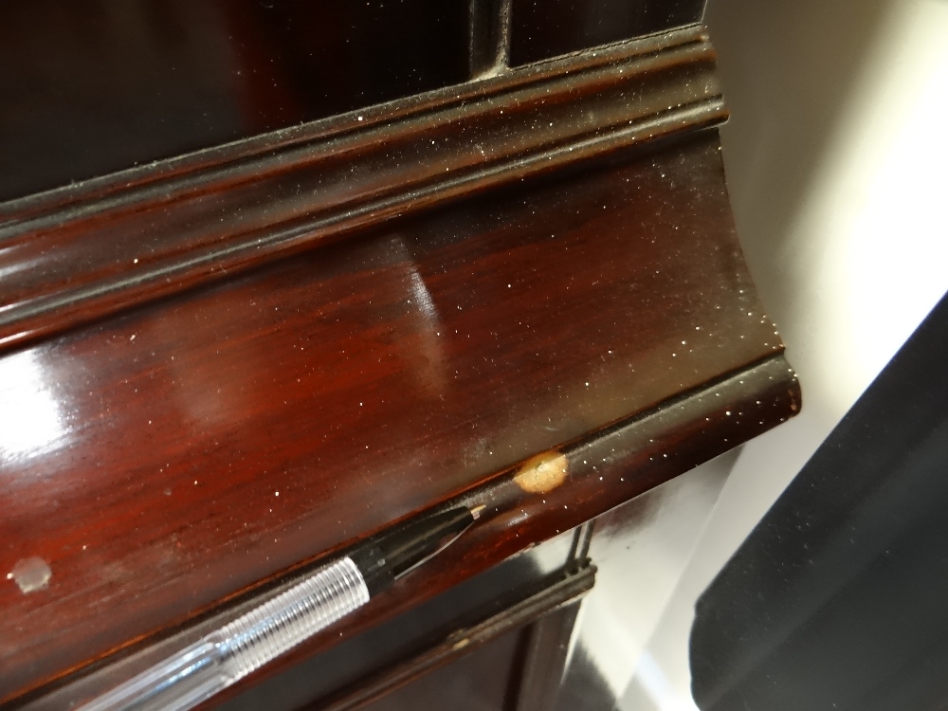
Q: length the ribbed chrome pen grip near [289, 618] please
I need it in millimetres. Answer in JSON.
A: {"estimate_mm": 31}
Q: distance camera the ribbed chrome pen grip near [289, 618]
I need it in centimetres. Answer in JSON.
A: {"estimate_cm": 17.8}
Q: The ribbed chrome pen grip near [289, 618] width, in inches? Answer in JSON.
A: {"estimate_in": 0.4}
